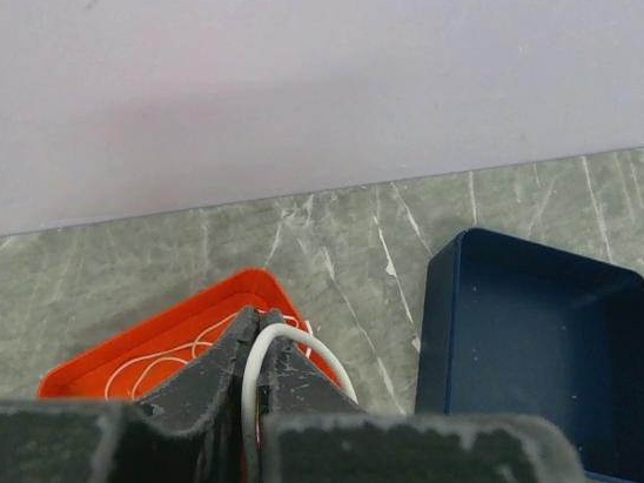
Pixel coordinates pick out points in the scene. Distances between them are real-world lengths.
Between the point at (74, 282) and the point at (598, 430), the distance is 18.3 inches.
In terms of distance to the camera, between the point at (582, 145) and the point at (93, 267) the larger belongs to the point at (582, 145).
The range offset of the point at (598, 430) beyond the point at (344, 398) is 14.6 inches.
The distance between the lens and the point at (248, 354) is 4.1 inches.
